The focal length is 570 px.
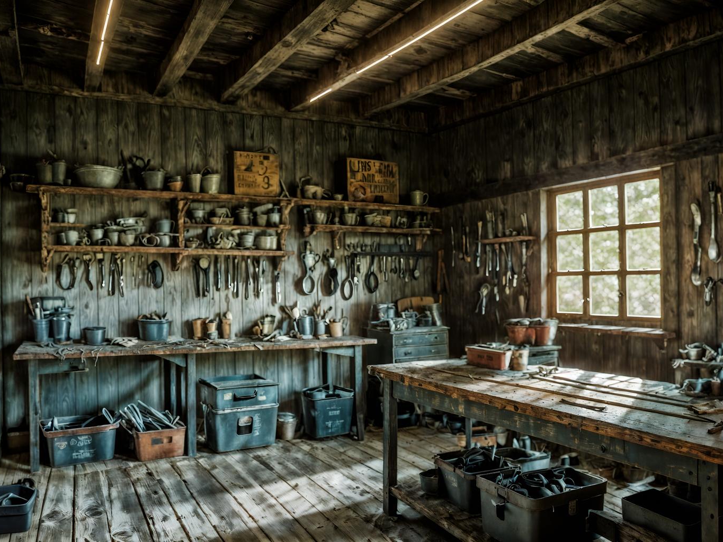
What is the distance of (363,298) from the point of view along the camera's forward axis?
6227mm

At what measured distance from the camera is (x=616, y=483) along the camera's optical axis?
402 cm

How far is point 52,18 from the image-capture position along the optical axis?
4.14 metres

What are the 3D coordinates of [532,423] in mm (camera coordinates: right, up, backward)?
(802, -718, -2683)

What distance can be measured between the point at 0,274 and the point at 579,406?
15.2 feet

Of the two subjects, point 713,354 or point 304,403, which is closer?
point 713,354

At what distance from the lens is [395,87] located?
5633 millimetres

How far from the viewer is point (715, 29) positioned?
12.7ft

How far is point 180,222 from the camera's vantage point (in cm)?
524

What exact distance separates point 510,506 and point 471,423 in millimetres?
1701

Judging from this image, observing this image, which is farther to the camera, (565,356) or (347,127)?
(347,127)

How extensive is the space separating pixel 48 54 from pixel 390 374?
3854mm

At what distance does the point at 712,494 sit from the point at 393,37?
3516 millimetres

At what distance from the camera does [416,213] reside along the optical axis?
654cm

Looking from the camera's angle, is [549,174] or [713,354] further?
[549,174]

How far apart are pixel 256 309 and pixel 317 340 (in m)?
0.76

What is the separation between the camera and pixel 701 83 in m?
4.08

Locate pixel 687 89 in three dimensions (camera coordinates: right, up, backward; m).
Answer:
(2.38, 1.33, -4.17)

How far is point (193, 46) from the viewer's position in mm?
4177

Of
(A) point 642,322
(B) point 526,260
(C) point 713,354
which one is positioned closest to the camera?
(C) point 713,354

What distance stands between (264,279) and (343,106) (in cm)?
207

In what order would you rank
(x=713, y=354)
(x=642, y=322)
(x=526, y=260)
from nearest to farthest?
(x=713, y=354)
(x=642, y=322)
(x=526, y=260)

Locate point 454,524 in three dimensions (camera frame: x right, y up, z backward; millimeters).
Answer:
(487, -1333, -3001)
